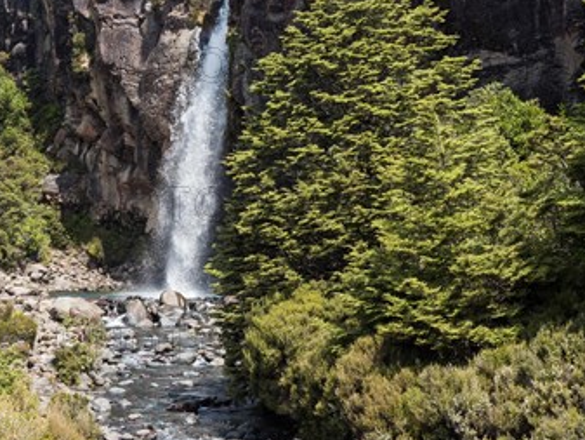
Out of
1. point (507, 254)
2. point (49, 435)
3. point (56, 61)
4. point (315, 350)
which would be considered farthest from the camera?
point (56, 61)

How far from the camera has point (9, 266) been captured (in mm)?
53046

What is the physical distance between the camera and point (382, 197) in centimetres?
1712

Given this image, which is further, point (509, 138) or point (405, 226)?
point (509, 138)

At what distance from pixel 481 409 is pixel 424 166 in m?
5.47

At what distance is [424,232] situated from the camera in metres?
14.4

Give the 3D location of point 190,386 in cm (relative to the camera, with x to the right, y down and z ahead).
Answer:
(-341, 547, 2407)

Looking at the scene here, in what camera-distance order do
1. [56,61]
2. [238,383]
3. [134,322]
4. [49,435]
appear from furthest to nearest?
[56,61] > [134,322] > [238,383] > [49,435]

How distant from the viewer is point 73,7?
205 ft

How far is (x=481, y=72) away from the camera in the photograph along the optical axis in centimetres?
2915

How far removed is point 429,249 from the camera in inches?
554

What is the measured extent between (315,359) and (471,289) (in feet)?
13.3

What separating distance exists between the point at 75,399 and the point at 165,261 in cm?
3516

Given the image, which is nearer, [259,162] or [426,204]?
[426,204]

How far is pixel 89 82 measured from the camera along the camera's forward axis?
6112 centimetres

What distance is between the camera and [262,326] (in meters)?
18.5

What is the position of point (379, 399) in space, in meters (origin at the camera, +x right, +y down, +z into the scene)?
(1.57, 3.26, 13.77)

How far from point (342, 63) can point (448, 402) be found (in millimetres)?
12852

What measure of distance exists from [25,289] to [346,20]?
104 feet

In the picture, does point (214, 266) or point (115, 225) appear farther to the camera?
point (115, 225)

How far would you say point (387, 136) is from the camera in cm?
2052

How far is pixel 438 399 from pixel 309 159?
10542mm

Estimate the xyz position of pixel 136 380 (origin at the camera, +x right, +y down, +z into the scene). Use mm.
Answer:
(-5361, 5438, 24733)
